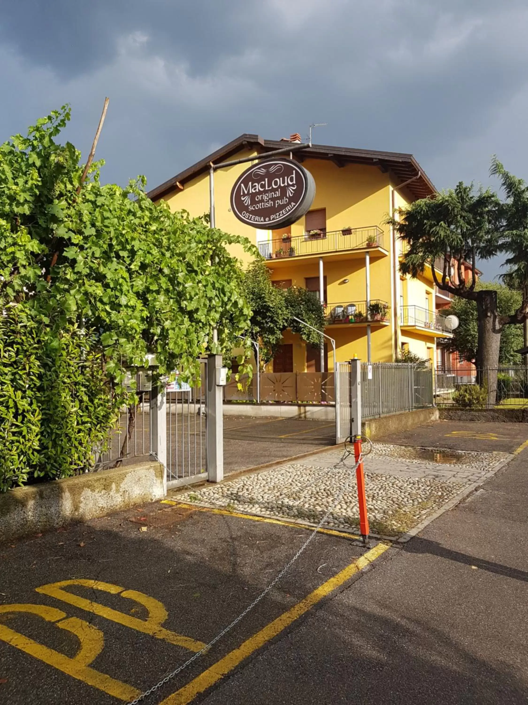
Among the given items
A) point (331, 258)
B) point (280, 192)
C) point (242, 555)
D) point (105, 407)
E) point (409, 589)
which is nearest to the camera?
point (409, 589)

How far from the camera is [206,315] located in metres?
6.72

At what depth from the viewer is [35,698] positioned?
108 inches

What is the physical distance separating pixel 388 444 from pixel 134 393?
7.60m

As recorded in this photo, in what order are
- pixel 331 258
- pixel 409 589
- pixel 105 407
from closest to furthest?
pixel 409 589 < pixel 105 407 < pixel 331 258

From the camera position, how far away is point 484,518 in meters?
6.12

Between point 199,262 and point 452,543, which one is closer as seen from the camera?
point 452,543

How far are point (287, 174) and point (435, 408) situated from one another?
11.6m

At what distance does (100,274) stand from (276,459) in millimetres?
5642

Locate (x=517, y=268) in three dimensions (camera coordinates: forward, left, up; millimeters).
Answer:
(20953, -9815, 3226)

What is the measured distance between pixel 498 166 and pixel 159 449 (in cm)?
1930

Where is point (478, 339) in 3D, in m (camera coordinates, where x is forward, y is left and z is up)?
(20.75, -8.23, 0.49)

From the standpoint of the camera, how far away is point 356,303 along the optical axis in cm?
2667

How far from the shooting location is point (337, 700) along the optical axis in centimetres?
269

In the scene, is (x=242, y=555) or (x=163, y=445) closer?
(x=242, y=555)

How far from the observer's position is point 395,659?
3055mm

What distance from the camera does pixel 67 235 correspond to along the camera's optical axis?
18.5ft

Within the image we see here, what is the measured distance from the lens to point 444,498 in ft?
23.0

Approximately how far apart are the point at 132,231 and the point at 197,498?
3371 millimetres

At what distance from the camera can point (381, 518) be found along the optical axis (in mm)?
5984

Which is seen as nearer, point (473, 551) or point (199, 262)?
point (473, 551)

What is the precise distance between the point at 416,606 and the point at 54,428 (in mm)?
3769

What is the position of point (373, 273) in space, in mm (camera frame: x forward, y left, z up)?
(26922, -5463, 3935)
